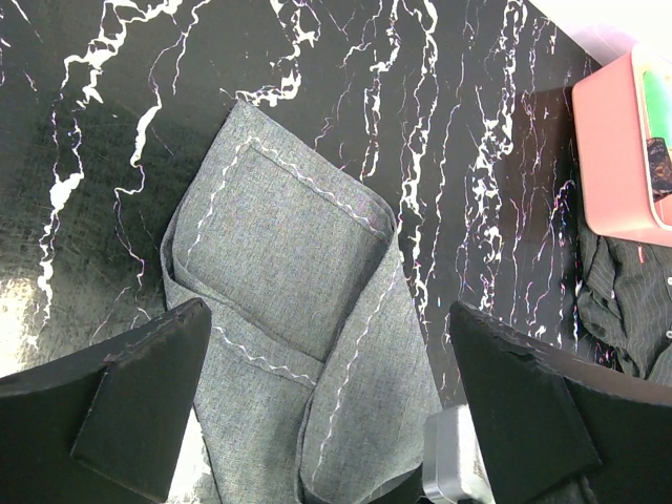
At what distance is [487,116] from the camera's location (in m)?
0.483

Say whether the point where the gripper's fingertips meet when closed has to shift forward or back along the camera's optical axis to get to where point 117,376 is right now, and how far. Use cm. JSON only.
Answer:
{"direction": "back", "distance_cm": 6.6}

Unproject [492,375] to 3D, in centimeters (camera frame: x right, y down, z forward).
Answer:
(4.2, 3.2, 11.0)

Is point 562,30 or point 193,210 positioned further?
point 562,30

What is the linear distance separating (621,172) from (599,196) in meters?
0.038

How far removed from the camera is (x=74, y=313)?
0.270 meters

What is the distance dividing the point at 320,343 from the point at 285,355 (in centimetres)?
3.7

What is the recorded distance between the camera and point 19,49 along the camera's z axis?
0.849 ft

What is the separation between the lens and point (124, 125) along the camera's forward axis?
287 mm

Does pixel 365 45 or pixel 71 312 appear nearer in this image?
pixel 71 312

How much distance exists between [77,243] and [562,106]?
1.964 feet

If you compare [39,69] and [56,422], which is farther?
[39,69]

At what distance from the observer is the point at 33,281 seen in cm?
25.9

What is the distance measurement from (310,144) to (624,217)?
1.309 feet

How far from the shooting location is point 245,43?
1.096 feet

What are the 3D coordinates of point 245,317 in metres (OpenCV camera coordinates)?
(-0.075, 0.050, 0.331)

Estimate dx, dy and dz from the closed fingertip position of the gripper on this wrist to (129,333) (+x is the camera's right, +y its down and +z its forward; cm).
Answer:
(-5.1, 0.1, -4.5)

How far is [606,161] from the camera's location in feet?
1.678

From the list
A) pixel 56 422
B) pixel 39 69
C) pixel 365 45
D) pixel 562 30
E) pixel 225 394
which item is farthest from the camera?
pixel 562 30

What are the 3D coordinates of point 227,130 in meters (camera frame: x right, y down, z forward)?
(-0.086, -0.098, 0.320)

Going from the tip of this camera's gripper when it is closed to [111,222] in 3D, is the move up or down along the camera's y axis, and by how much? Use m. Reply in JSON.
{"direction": "up", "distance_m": 0.043}

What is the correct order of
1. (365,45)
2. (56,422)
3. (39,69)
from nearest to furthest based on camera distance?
(56,422) < (39,69) < (365,45)

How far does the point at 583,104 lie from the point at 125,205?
572mm

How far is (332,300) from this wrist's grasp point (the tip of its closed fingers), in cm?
22.1

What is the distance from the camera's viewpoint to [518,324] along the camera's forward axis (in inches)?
19.72

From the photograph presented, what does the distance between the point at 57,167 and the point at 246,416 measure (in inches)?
8.89

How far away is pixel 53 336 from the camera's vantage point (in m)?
0.263
